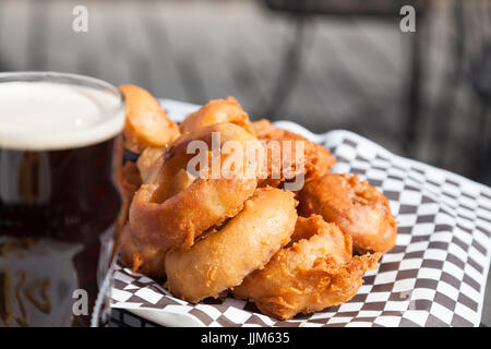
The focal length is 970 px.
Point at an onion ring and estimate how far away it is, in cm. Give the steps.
Position in the image: (308, 272)
Opposite edges: (238, 298), (380, 253)
Apparent size = √((380 - 238)² + (298 - 253)²) = 149 px
Physical size ≈ 9.0 cm
Distance from the camera = focal length · physical size / apparent size = 970 · 9.0 / 149 = 58.6 cm
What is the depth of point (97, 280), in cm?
50.2
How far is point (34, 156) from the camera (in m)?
0.463
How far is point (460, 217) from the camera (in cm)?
70.5
